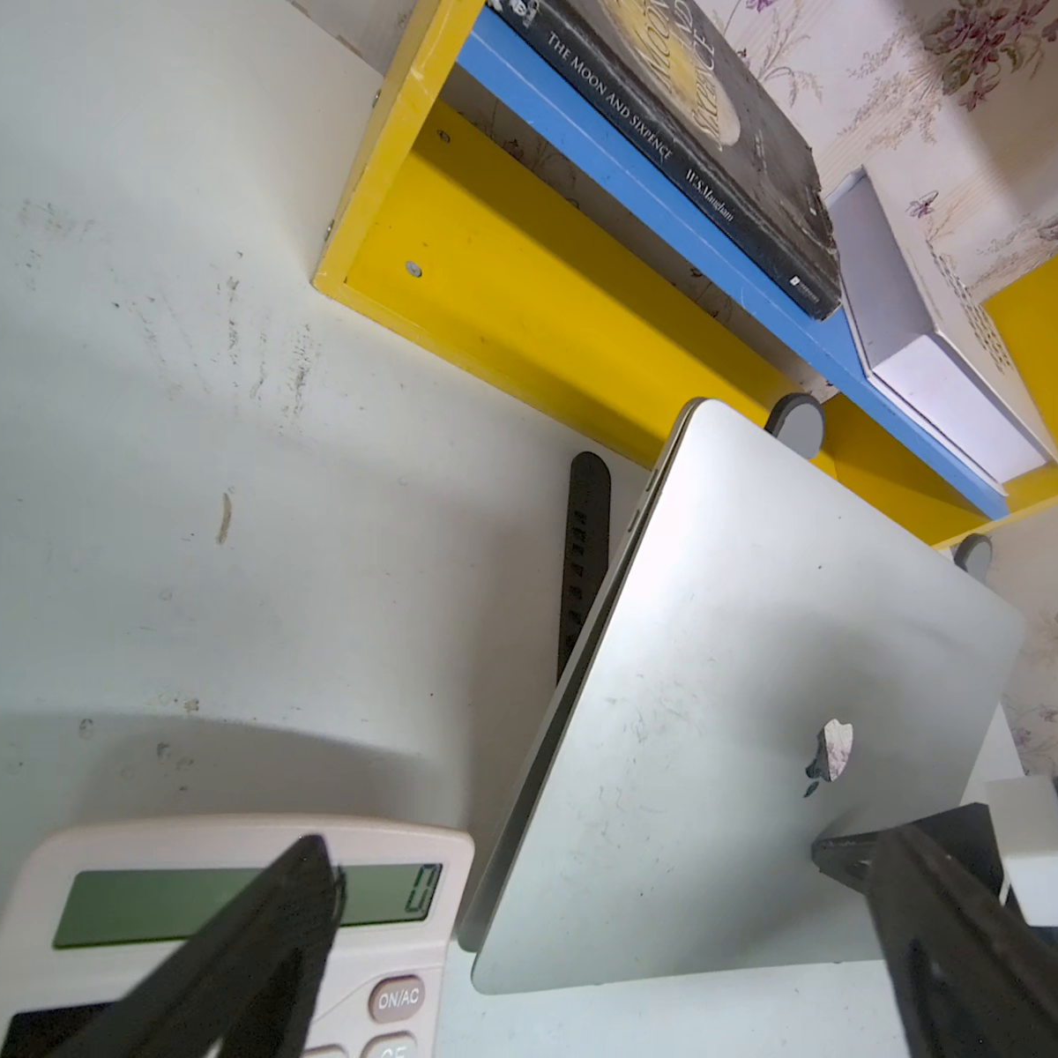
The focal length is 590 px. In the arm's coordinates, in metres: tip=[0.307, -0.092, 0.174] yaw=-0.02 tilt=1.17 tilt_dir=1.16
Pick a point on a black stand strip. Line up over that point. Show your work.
Black stand strip: pixel (586, 550)
Spot straight below the gripper: (284, 887)
Gap right in the picture ≈ 0.122 m
Gap up in the picture ≈ 0.163 m
Picture right, in the arm's axes = (cos(yaw), sin(yaw)) = (cos(-0.02), sin(-0.02)) = (1.000, -0.020)
Picture up, in the arm's axes = (-sin(yaw), cos(yaw)) = (0.020, 1.000)
Move = gap right × picture right + gap up × picture up = 0.122 × (1.000, -0.020) + 0.163 × (0.020, 1.000) = (0.125, 0.161) m
Target = tip + move = (0.307, -0.092) + (0.125, 0.161) = (0.432, 0.069) m
Distance to move = √(0.125² + 0.161²) = 0.204 m
Lined up before the move (within 0.02 m)? 0.204 ≥ 0.02, so no
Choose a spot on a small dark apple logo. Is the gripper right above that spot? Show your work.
Small dark apple logo: pixel (830, 762)
Spot straight below the gripper: (284, 887)
Gap right in the picture ≈ 0.202 m
Gap up in the picture ≈ 0.049 m
Picture right, in the arm's axes = (cos(yaw), sin(yaw)) = (cos(-0.02), sin(-0.02)) = (1.000, -0.020)
Picture up, in the arm's axes = (-sin(yaw), cos(yaw)) = (0.020, 1.000)
Move = gap right × picture right + gap up × picture up = 0.202 × (1.000, -0.020) + 0.049 × (0.020, 1.000) = (0.203, 0.045) m
Target = tip + move = (0.307, -0.092) + (0.203, 0.045) = (0.510, -0.047) m
Distance to move = √(0.203² + 0.045²) = 0.208 m
Lined up (within 0.02 m)? 0.208 ≥ 0.02, so no
